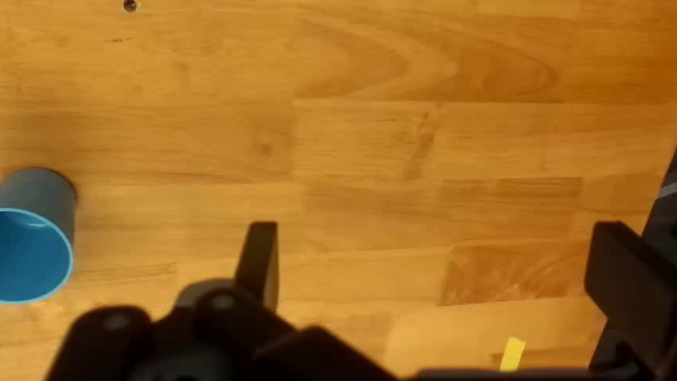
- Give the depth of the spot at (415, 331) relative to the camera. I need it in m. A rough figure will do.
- 0.62 meters
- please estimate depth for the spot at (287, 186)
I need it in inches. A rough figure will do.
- 20 inches
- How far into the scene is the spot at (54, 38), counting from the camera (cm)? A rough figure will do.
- 40 centimeters
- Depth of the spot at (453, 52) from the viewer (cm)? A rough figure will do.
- 47 centimeters
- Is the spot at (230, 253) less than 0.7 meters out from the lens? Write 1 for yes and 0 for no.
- 1
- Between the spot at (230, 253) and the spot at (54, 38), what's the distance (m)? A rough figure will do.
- 0.23 meters
